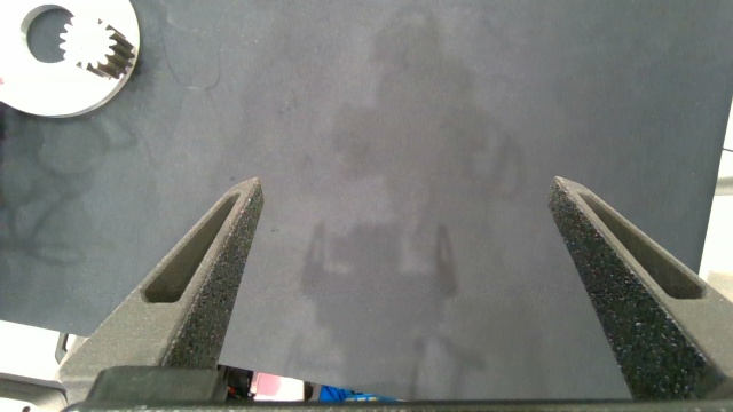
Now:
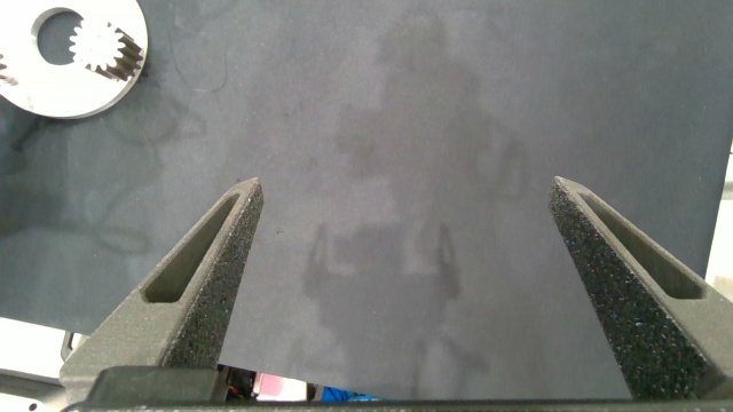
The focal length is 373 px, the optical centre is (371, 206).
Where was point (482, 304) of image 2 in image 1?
[479, 301]
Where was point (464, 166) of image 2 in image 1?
[459, 163]
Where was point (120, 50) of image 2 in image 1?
[112, 48]
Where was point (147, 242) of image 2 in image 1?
[140, 241]
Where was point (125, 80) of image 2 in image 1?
[117, 78]
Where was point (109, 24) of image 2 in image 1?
[100, 21]
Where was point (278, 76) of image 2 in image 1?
[272, 73]
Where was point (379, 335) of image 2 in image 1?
[376, 333]
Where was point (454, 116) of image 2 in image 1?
[449, 113]
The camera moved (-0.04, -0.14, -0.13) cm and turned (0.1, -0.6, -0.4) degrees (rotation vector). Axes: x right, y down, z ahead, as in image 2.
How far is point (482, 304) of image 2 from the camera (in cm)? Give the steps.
Match in image 1: (479, 301)
Lens distortion: small
Without the rotation = (479, 301) rotated by (-0.1, 0.6, 0.4) degrees = (483, 303)
Parallax in x = 483 - 482 = 1 px, too small to triangulate
Estimated depth ≈ 32.5 cm
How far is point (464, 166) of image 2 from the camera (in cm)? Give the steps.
Match in image 1: (459, 163)
Lens distortion: small
Without the rotation = (459, 163) rotated by (-0.1, 0.6, 0.4) degrees = (463, 164)
Parallax in y = 164 - 166 = -2 px, too small to triangulate
Estimated depth ≈ 32.8 cm
